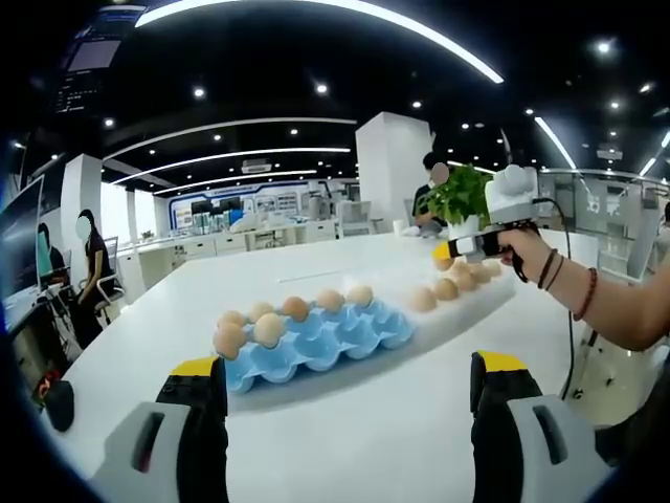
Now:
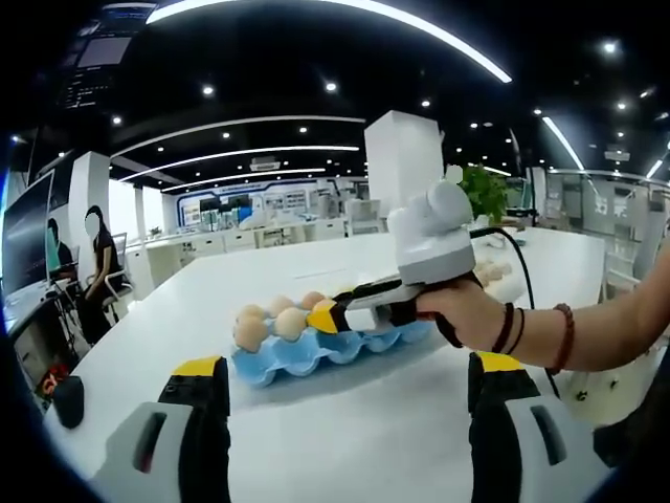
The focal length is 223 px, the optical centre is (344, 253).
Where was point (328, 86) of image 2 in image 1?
[319, 88]
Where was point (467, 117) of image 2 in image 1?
[458, 118]
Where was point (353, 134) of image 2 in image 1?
[344, 136]
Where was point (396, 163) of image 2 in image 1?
[387, 165]
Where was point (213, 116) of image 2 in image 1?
[204, 119]
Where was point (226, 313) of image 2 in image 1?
[211, 318]
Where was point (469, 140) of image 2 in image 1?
[460, 141]
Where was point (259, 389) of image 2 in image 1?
[239, 395]
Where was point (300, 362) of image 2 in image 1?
[278, 368]
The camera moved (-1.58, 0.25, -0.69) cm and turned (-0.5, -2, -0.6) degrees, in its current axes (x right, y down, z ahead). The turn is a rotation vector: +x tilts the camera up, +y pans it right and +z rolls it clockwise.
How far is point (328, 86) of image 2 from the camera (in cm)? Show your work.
In image 1: (319, 88)
Lens distortion: too large to triangulate
Estimated depth: about 239.3 cm
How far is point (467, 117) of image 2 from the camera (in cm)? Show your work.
In image 1: (458, 118)
Lens distortion: too large to triangulate
Estimated depth: about 341.1 cm
